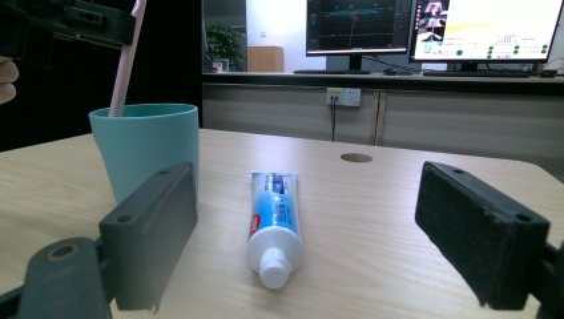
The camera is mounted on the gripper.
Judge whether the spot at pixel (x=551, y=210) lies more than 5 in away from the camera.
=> yes
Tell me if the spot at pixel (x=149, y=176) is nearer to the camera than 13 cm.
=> no
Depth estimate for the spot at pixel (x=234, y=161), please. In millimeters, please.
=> 431 mm
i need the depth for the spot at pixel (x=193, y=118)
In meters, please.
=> 0.244 m
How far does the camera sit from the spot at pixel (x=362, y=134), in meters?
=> 1.487 m
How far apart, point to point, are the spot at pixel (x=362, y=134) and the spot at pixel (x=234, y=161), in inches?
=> 46.0 in
